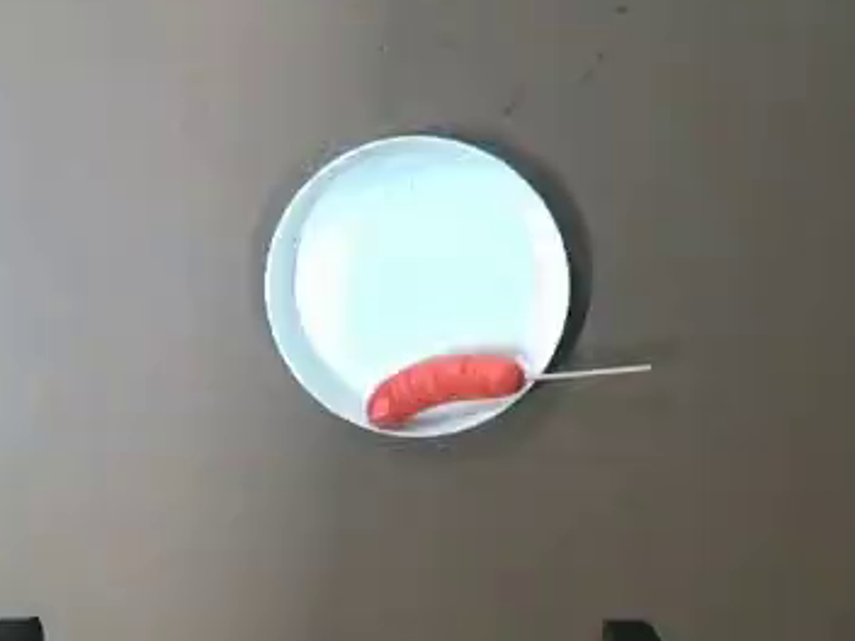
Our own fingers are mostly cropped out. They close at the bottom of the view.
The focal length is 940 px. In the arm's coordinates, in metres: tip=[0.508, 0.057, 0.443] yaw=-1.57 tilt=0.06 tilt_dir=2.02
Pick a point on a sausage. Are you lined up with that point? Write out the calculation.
Sausage: at (431, 382)
Where the gripper would land: (406, 290)
Gap right in the image ~ 0.016 m
Gap up in the image ~ -0.052 m
Image right, in the arm's axes = (cos(yaw), sin(yaw)) = (cos(-1.57), sin(-1.57)) = (0.001, -1.000)
Image up, in the arm's axes = (-sin(yaw), cos(yaw)) = (1.000, 0.001)
Move = gap right * image right + gap up * image up = 0.016 * (0.001, -1.000) + (-0.052) * (1.000, 0.001) = (-0.052, -0.016) m
New position = tip + move = (0.508, 0.057) + (-0.052, -0.016) = (0.456, 0.041) m
Length of the move = sqrt((-0.052)**2 + (-0.016)**2) = 0.054 m
Lined up (within 0.02 m)? 0.054 >= 0.02, so no
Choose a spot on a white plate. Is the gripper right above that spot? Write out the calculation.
White plate: at (418, 248)
Where the gripper would land: (406, 290)
Gap right in the image ~ 0.008 m
Gap up in the image ~ 0.026 m
Image right, in the arm's axes = (cos(yaw), sin(yaw)) = (cos(-1.57), sin(-1.57)) = (0.001, -1.000)
Image up, in the arm's axes = (-sin(yaw), cos(yaw)) = (1.000, 0.001)
Move = gap right * image right + gap up * image up = 0.008 * (0.001, -1.000) + 0.026 * (1.000, 0.001) = (0.026, -0.008) m
New position = tip + move = (0.508, 0.057) + (0.026, -0.008) = (0.534, 0.049) m
Length of the move = sqrt(0.026**2 + (-0.008)**2) = 0.027 m
Lined up (within 0.02 m)? 0.027 >= 0.02, so no
